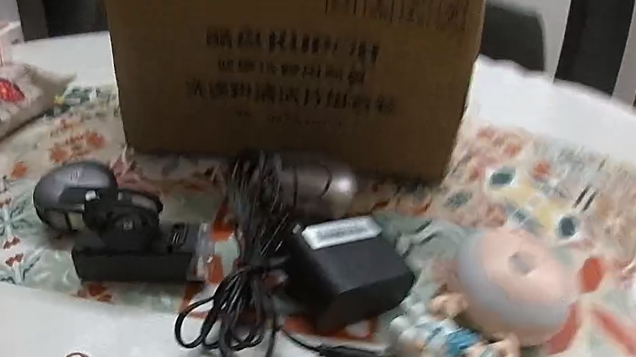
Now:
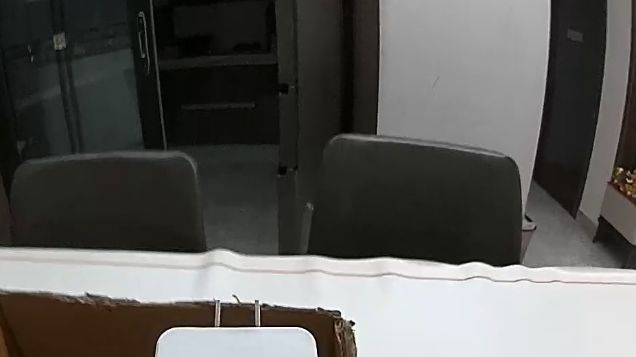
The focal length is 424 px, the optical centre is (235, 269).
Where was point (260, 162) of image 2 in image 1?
hidden
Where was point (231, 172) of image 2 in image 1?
hidden
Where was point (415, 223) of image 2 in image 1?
hidden
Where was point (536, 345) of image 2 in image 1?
[561, 111]
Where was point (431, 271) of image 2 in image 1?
hidden
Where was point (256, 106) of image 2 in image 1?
out of view
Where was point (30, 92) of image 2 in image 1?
out of view
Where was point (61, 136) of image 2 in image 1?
out of view
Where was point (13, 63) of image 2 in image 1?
out of view
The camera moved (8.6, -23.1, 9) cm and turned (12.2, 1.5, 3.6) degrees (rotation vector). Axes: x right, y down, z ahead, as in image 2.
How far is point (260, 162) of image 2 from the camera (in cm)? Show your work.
Match in image 1: hidden, so can't triangulate
Estimated depth ≈ 299.1 cm
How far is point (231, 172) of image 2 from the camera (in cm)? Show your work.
Match in image 1: hidden, so can't triangulate
Estimated depth ≈ 284.6 cm
